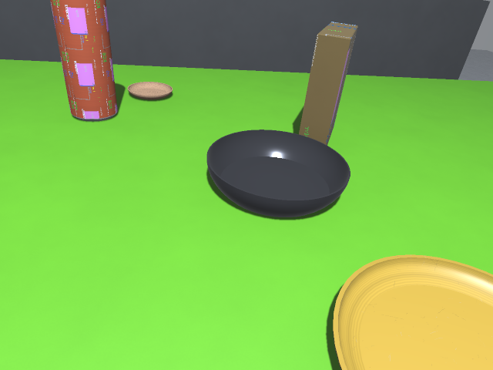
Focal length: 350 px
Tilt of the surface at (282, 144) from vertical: 26 deg
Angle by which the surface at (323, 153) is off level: 74 deg
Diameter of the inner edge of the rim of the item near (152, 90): 60 mm
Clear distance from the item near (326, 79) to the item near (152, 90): 199 mm
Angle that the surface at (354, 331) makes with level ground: 22 deg
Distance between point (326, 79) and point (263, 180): 117 mm
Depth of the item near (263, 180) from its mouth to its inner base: 25 mm
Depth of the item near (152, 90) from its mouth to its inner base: 7 mm
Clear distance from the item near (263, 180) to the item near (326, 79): 10 mm
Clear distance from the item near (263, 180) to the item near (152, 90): 176 mm
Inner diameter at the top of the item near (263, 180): 127 mm
